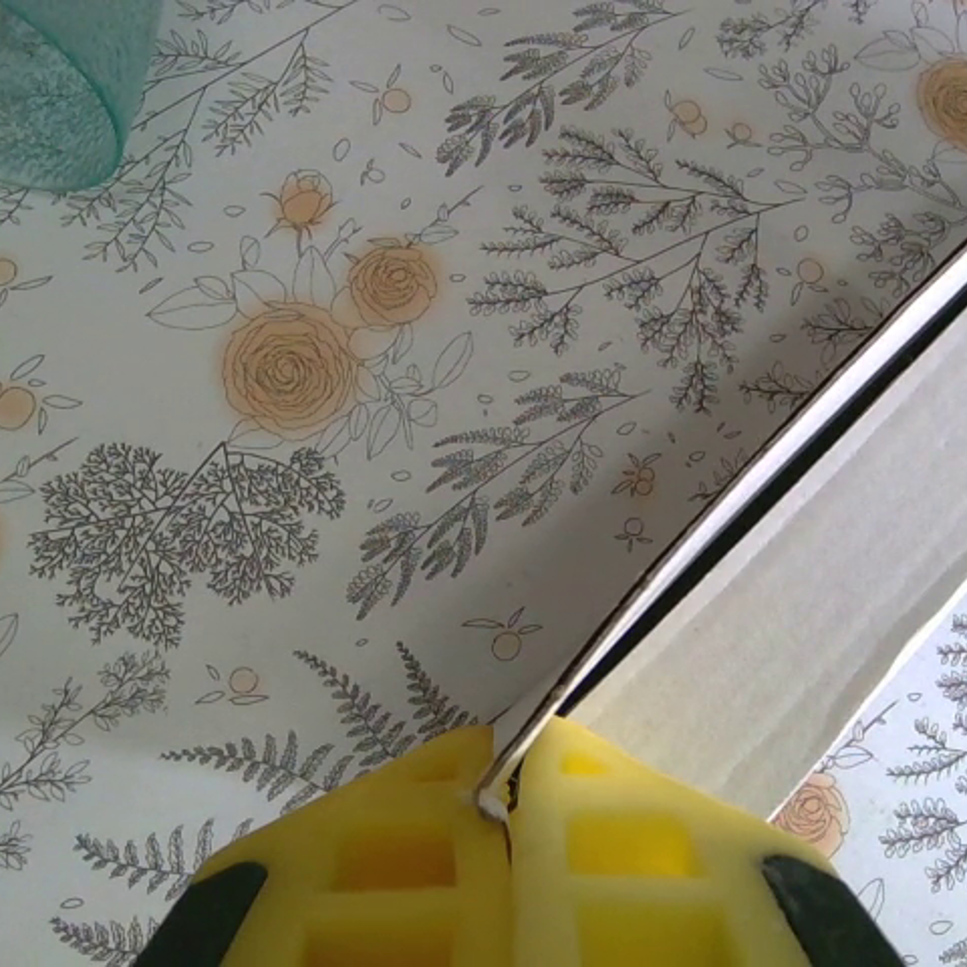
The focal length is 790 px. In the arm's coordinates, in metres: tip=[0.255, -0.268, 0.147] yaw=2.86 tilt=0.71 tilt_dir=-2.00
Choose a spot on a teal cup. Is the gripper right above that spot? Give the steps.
Teal cup: at (17, 89)
Spot straight below the gripper: (452, 722)
Gap right in the picture ≈ -0.136 m
Gap up in the picture ≈ 0.189 m
Picture right, in the arm's axes = (cos(yaw), sin(yaw)) = (cos(2.86), sin(2.86)) = (-0.961, 0.278)
Picture up, in the arm's axes = (-sin(yaw), cos(yaw)) = (-0.278, -0.961)
Move = gap right × picture right + gap up × picture up = -0.136 × (-0.961, 0.278) + 0.189 × (-0.278, -0.961) = (0.078, -0.219) m
New position = tip + move = (0.255, -0.268) + (0.078, -0.219) = (0.333, -0.487) m
Distance to move = √(0.078² + (-0.219)²) = 0.232 m
Lined up (within 0.02 m)? 0.232 ≥ 0.02, so no
